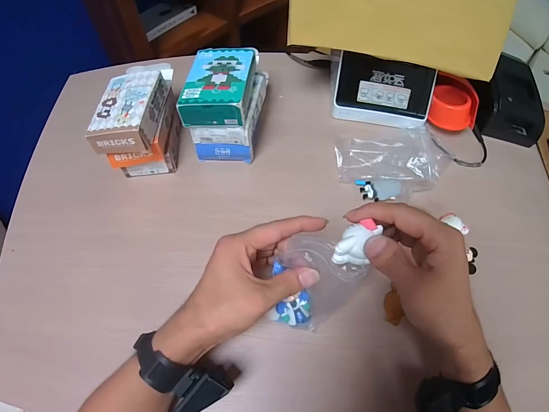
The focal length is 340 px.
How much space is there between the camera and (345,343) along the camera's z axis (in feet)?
1.233

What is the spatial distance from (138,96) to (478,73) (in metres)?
0.458

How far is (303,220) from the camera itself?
322 millimetres

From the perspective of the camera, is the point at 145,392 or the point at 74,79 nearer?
the point at 145,392

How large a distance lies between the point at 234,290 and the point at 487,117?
20.09 inches

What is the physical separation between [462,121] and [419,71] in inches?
4.43

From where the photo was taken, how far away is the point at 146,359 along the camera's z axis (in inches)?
11.09

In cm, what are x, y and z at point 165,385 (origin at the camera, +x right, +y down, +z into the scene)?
(-10.7, 17.0, 28.5)

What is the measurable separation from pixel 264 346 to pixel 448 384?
21.6 cm

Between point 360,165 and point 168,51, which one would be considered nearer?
point 360,165

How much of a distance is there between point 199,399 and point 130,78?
1.333 ft

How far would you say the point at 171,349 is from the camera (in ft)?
0.925

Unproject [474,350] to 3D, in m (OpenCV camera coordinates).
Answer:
(0.171, 0.115, 0.232)

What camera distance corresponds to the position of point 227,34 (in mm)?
1134

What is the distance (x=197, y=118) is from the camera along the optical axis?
40.3 centimetres

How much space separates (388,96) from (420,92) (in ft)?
0.170

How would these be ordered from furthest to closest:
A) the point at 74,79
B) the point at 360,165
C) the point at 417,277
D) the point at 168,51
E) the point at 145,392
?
the point at 168,51, the point at 74,79, the point at 360,165, the point at 145,392, the point at 417,277

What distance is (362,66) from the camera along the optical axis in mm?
460

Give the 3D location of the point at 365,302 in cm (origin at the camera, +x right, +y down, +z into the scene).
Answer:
(11.6, 11.9, 40.6)

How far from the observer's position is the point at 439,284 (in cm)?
23.0

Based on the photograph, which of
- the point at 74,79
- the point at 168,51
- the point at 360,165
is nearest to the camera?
the point at 360,165

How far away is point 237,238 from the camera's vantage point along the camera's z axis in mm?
302

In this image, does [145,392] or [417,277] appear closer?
[417,277]
